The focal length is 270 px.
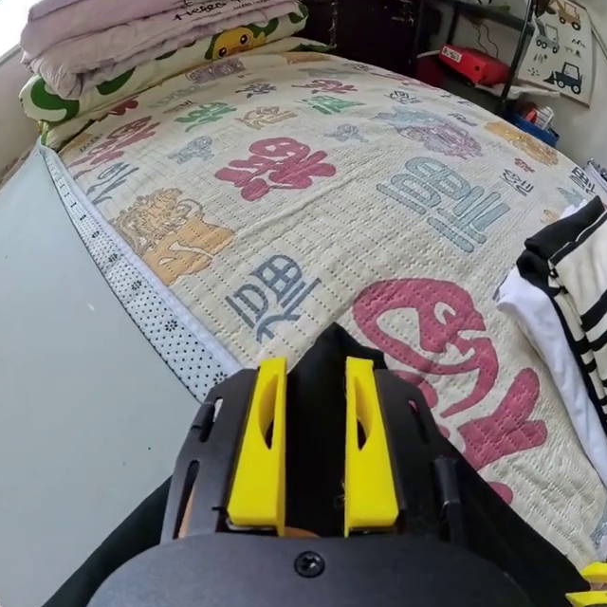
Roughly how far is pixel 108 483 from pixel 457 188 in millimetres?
543

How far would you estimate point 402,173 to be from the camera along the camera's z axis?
0.355 m

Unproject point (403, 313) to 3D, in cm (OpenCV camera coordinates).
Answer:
(9.4, 0.7, 24.0)

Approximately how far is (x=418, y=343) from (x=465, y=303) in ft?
0.252

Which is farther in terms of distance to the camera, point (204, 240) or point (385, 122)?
point (385, 122)

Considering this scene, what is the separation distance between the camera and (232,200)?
0.324 metres

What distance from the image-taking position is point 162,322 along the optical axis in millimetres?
229

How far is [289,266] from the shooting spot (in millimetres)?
270

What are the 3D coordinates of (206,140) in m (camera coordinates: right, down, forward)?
(-0.168, -0.290, 0.412)

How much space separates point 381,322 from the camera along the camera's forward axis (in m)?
0.236

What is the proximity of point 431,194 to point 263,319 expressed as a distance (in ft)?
0.931

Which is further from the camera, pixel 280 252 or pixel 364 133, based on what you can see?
pixel 364 133

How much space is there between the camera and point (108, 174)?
0.397 meters

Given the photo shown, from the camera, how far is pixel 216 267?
272 mm

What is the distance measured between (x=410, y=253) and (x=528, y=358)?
6.68 inches

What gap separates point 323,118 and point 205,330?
1.481 ft

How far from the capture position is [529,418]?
0.182m

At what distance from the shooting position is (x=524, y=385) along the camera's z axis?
197mm

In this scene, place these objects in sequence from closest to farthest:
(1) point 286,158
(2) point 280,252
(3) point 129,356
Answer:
(3) point 129,356 → (2) point 280,252 → (1) point 286,158

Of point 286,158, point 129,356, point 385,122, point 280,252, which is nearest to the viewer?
point 129,356

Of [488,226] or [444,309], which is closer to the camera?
[444,309]

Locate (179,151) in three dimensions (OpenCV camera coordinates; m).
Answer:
(-0.211, -0.270, 0.401)

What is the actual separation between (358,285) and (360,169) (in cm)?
20.4
